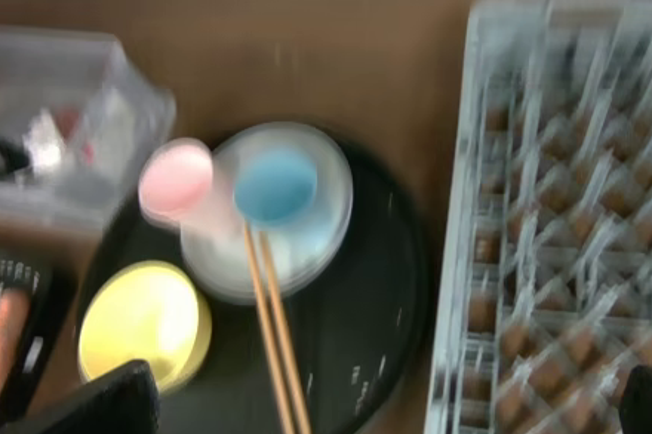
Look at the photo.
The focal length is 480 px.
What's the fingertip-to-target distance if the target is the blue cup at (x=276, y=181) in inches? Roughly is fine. about 15in
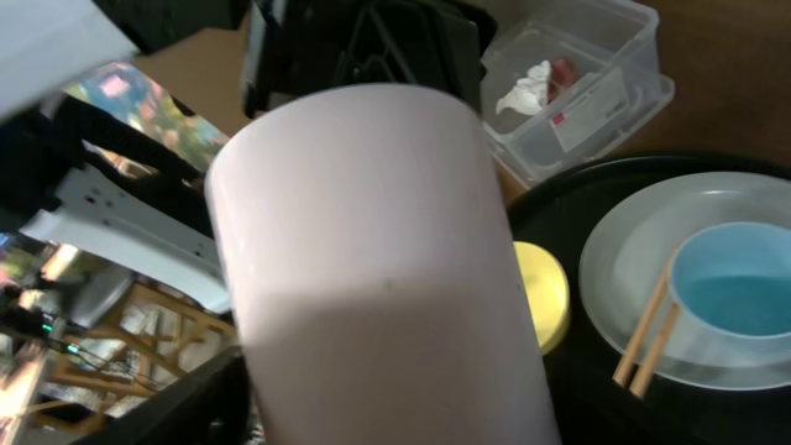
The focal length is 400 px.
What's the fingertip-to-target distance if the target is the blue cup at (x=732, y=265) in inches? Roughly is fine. about 12in
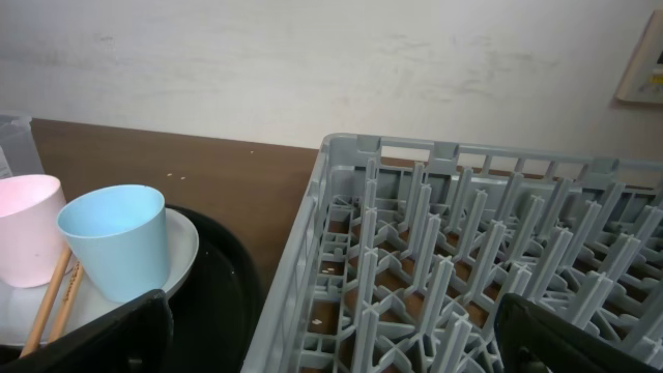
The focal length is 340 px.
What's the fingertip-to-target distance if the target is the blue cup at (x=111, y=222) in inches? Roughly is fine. about 11in
